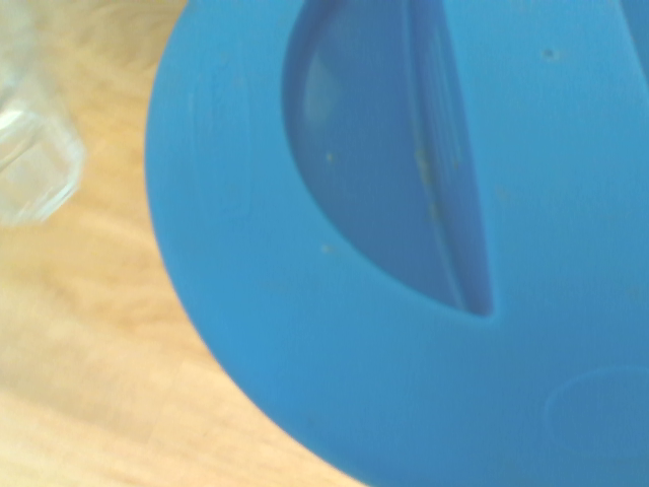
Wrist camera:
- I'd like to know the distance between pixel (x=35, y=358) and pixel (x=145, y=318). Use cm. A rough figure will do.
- around 6 cm
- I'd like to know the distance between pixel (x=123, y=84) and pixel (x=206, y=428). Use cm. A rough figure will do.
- around 22 cm
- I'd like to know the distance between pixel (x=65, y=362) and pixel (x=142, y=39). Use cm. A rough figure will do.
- around 21 cm
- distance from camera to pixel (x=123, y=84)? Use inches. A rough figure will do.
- around 15 in
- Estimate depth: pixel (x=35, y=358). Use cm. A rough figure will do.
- around 35 cm
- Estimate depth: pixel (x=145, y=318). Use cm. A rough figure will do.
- around 36 cm
